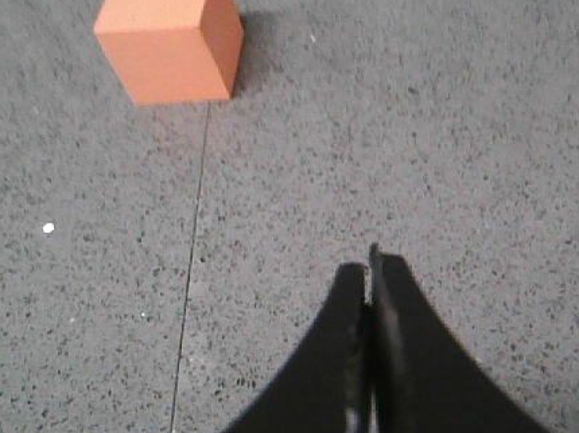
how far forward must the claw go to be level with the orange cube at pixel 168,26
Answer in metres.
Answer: around 0.258 metres
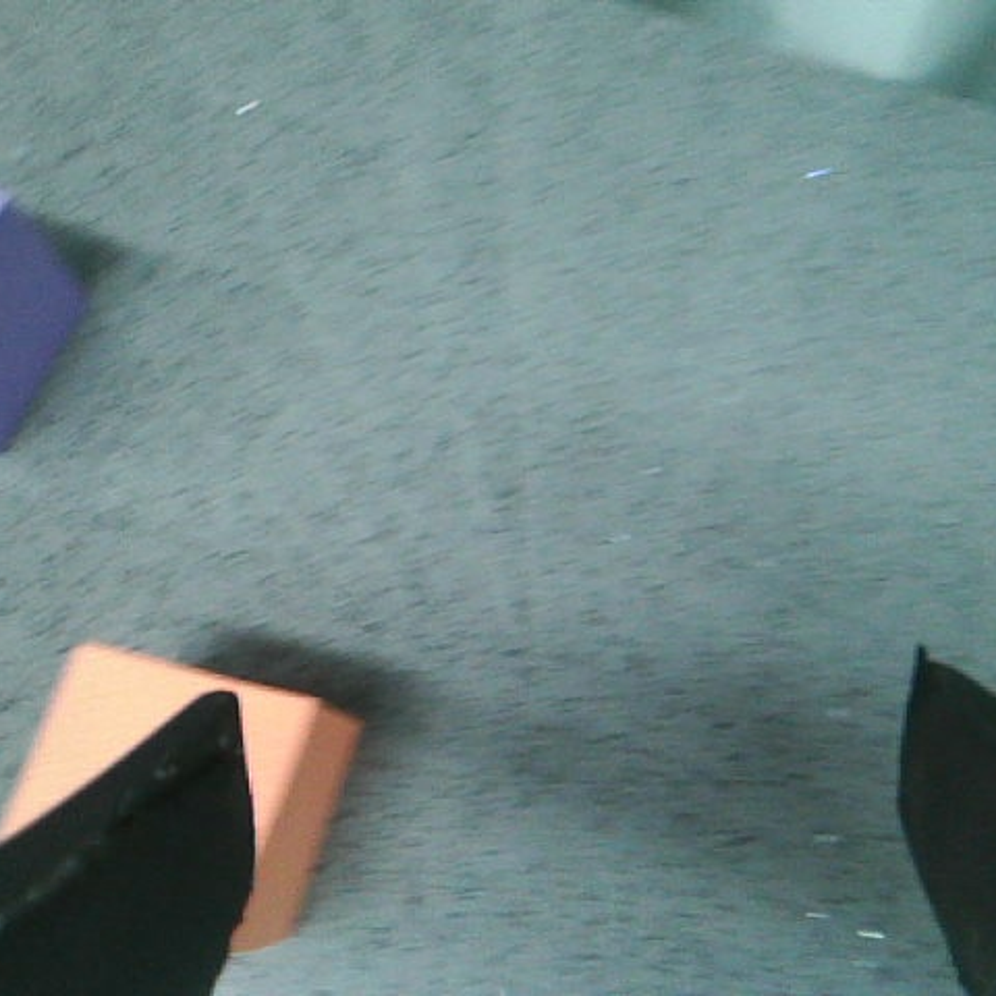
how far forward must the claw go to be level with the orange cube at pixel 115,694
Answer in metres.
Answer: around 0.115 metres
